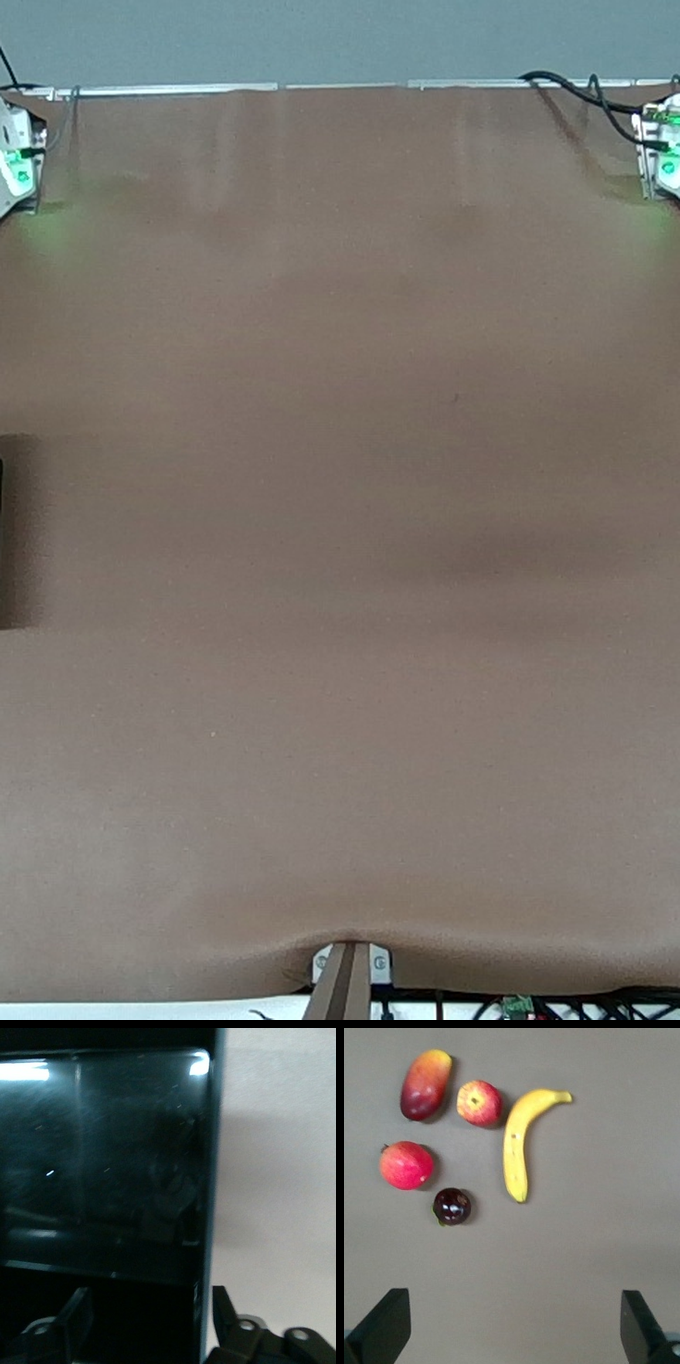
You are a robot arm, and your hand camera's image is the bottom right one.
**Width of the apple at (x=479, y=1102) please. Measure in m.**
Approx. 0.067m.

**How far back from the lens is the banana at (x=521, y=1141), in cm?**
Approx. 56.5cm.

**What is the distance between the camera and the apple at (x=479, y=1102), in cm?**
Approx. 54.0cm.

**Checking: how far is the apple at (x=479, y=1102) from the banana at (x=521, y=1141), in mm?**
Approx. 87mm.

